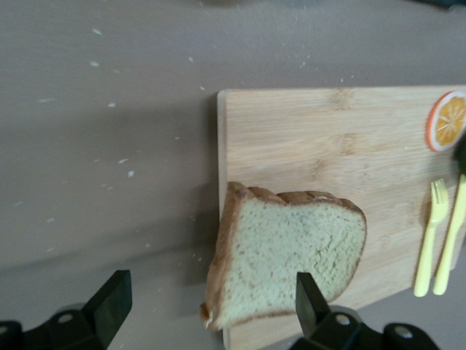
Measured against the claw, the wooden cutting board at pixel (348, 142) lies right.
Relative to where the jaws point in the wrist view, the wooden cutting board is 3.1 in up.
Seen from the wrist camera, the bread is offset from the fingertips by 1.6 in right.
For the arm to point straight at the bread, its up/down shift in the gripper's own frame is 0.4 in up.
Counting only the direction the gripper points, the wooden cutting board is ahead of the jaw tips by 3.1 in.
My fingers reach the yellow fork at pixel (439, 211) once I move 9.2 in right, 0.2 in up and 5.4 in forward.
